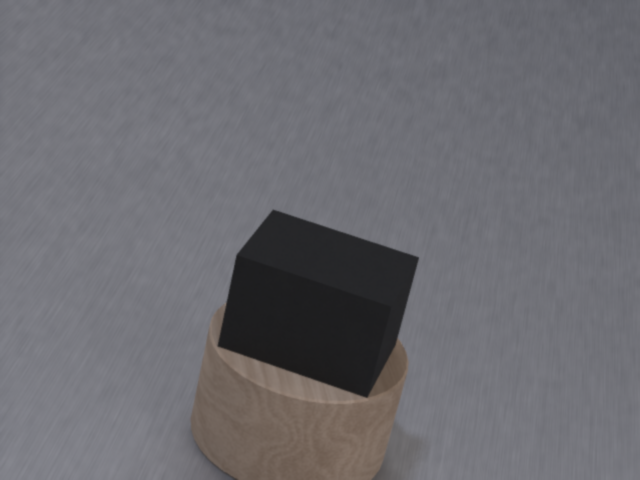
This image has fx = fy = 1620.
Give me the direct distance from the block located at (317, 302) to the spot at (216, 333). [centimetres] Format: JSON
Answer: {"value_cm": 3.2}
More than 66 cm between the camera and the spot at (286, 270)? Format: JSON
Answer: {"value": false}
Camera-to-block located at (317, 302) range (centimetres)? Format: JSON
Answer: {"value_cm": 38.5}
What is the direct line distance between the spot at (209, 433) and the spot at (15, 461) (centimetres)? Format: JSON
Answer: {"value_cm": 4.8}
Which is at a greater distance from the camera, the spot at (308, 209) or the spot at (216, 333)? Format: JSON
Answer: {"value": "spot at (308, 209)"}
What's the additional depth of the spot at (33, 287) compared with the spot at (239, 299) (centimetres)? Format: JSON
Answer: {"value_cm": 7.0}
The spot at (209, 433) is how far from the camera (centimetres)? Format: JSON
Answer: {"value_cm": 40.4}
